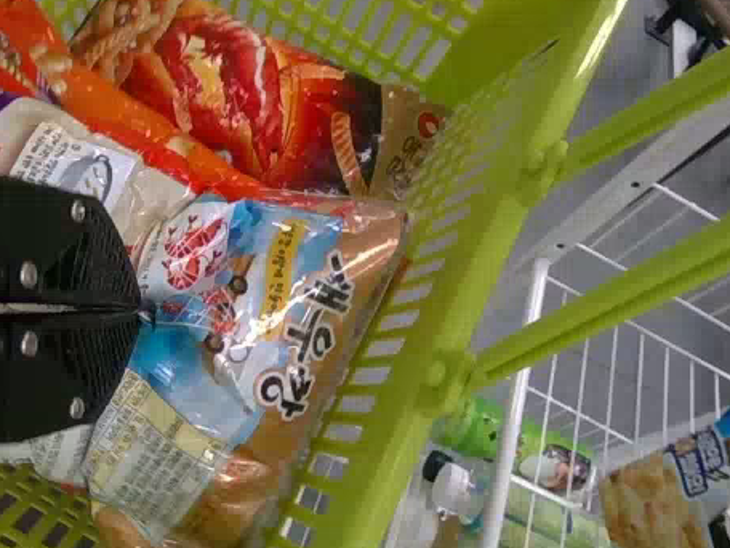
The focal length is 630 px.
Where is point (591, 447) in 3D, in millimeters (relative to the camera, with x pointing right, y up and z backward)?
(249, -192, -689)

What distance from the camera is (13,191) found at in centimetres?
12.0

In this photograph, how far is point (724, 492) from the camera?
1.098ft

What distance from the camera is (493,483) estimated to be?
0.377m

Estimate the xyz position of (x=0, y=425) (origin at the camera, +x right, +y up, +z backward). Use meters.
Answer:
(-0.070, -0.029, -0.117)

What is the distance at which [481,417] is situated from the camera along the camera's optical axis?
0.695 m

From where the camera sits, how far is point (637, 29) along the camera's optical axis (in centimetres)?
218.3

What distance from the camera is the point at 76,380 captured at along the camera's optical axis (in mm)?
138

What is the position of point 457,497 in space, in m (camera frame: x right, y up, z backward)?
(0.090, -0.220, -0.612)

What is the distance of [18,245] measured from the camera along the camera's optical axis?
0.394 ft

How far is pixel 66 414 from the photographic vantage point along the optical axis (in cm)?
13.5

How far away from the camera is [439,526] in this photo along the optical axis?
2.051 ft
